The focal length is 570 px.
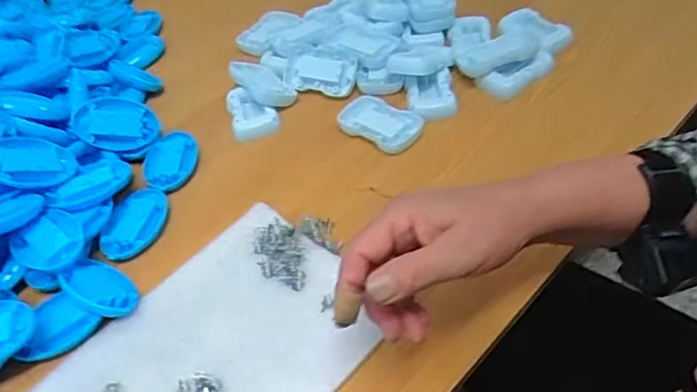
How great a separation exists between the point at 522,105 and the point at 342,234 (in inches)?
10.45

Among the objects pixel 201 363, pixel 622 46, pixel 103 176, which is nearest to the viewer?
pixel 201 363

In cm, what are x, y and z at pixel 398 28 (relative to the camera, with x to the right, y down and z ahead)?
(6.2, -20.7, 70.7)

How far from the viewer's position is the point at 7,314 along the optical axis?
455mm

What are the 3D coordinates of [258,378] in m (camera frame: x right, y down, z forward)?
(-0.068, 0.139, 0.435)

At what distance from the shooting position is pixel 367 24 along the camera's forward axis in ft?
2.354

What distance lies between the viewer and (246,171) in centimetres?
60.4

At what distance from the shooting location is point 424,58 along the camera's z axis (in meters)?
0.637

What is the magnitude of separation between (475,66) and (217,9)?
71.8 cm

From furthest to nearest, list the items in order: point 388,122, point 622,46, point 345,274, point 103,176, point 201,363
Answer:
point 622,46 > point 388,122 > point 103,176 > point 201,363 > point 345,274

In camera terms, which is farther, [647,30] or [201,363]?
[647,30]

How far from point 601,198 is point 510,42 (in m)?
0.339

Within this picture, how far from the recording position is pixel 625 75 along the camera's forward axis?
659mm

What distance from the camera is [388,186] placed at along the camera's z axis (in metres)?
0.566

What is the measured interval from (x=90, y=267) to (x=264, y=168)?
19.7cm

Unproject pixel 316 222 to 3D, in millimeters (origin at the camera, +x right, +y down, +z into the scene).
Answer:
(-30, 25, 541)

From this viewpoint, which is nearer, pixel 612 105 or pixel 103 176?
pixel 103 176

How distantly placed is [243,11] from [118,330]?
88.2cm

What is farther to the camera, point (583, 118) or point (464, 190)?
point (583, 118)

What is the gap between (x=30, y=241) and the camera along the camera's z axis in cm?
50.7

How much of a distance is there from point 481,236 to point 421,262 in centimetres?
3.9

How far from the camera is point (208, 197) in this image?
593mm

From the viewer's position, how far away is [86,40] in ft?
2.447
